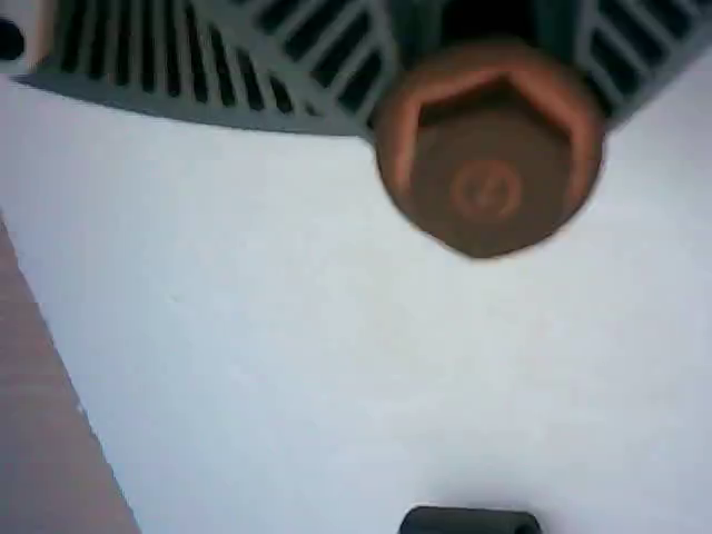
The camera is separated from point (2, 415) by 16 cm.
